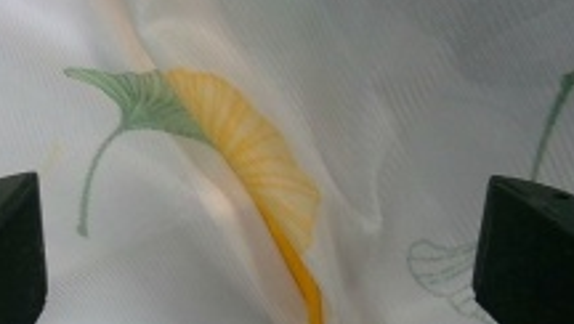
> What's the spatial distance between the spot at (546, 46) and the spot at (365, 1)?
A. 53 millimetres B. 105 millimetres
A
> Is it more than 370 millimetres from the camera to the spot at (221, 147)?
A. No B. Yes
A
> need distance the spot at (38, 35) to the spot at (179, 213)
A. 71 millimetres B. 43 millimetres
A
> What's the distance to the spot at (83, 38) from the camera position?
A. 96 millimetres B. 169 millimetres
B
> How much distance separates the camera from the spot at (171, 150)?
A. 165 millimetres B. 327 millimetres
A
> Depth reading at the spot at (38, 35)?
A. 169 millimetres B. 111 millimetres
A
